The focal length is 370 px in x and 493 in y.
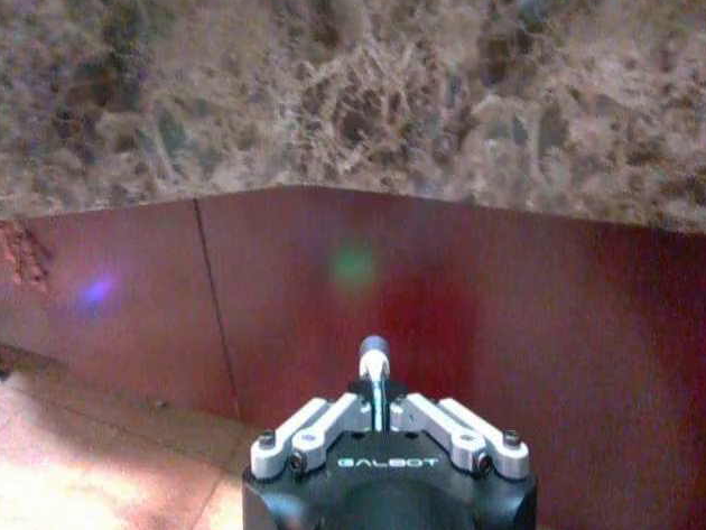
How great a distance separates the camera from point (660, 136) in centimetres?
28.0

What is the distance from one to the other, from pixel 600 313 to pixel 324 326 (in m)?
0.337

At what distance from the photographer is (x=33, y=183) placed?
0.351 metres

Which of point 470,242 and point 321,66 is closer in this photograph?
point 321,66

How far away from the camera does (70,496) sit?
2.671 ft

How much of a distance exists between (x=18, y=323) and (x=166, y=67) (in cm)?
75.2

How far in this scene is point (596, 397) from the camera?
0.428 m

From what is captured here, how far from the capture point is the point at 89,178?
14.06 inches

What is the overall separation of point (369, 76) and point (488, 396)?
33.8 cm

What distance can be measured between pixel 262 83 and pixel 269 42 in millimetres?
29

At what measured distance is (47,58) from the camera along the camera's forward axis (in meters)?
0.316

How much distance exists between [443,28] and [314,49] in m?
0.116

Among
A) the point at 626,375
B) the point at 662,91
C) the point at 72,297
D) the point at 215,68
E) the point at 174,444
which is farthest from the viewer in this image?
the point at 174,444

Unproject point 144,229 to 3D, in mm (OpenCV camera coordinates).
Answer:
(-321, -41, 560)

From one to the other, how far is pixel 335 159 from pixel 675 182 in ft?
0.953

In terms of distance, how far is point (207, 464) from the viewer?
2.827ft

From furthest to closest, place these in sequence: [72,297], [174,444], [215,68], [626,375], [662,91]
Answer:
[174,444] → [72,297] → [626,375] → [215,68] → [662,91]

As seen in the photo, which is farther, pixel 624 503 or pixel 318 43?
pixel 624 503

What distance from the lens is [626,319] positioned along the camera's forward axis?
38.6 centimetres

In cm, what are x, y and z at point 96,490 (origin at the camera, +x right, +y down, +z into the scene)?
(-58.2, 38.4, 82.3)

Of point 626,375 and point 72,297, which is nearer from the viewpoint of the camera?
point 626,375

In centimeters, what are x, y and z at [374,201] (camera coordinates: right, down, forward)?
(2.5, -5.6, 42.5)

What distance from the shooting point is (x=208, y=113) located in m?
0.353
